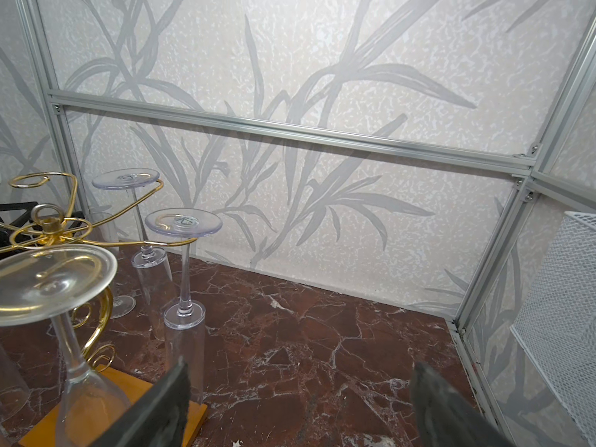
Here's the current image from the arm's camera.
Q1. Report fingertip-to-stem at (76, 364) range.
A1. approx. 7.3 in

